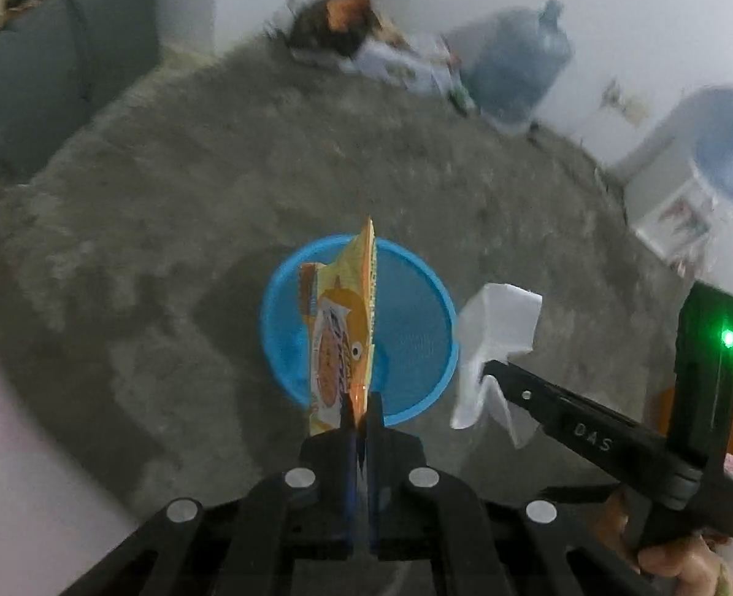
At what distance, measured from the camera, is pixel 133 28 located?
0.653 m

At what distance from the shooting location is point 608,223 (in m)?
1.079

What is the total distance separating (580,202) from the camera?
3.515ft

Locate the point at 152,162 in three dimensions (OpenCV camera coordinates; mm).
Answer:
(-490, -317, 728)

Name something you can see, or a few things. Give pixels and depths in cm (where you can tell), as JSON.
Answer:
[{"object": "blue mesh bin", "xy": [422, 315]}, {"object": "white tissue", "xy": [496, 321]}, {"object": "snack wrapper", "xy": [341, 340], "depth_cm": 12.8}, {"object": "grey concrete floor", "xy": [177, 229], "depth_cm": 68.0}]

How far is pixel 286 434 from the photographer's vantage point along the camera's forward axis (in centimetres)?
58.6

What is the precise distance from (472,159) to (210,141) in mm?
696

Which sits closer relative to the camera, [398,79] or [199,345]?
[199,345]

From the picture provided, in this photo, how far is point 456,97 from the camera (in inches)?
41.56

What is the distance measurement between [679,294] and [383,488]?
1580mm

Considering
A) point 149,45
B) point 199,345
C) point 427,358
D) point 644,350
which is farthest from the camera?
point 644,350

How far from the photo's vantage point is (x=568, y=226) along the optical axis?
99.5 cm

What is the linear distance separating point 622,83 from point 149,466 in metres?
1.669

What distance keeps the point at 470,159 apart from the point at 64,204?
1046 millimetres

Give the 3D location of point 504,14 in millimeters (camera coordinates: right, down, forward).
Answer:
(439, -908, 890)

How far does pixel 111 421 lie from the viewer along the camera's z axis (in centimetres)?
50.9

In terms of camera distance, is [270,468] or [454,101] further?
[454,101]

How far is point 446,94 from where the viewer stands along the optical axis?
1067 mm
